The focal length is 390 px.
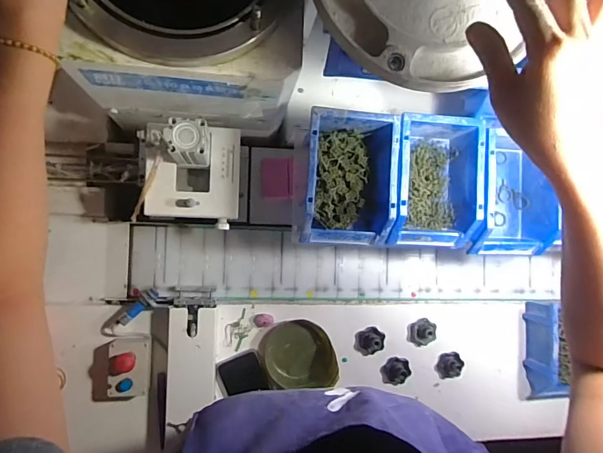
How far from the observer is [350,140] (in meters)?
0.574

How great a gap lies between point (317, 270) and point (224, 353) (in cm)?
20.7

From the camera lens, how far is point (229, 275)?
65.3cm

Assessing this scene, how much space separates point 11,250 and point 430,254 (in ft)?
2.003

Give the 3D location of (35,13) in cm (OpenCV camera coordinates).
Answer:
(-19.5, -15.6, 28.9)

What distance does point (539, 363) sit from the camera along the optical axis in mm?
708

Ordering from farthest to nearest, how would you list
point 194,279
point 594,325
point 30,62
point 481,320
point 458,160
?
point 481,320 → point 194,279 → point 458,160 → point 594,325 → point 30,62

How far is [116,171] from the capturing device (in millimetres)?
630

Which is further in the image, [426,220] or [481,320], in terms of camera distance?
[481,320]

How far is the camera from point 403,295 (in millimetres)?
698

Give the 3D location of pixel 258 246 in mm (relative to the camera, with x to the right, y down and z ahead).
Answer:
(-72, 33, 661)

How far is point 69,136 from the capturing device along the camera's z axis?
2.063ft

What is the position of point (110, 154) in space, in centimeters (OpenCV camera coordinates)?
(-30.5, -11.6, 63.0)

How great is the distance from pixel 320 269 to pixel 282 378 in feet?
0.621

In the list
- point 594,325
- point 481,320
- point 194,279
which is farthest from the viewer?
point 481,320

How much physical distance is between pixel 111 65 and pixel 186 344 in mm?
401

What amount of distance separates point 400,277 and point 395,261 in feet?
0.098

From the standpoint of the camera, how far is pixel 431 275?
70.8 centimetres

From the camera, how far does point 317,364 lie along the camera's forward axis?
2.201 ft

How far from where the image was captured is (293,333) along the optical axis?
0.678m

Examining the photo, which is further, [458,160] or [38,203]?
[458,160]

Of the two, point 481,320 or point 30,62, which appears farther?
point 481,320

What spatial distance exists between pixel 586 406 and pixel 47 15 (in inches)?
21.06
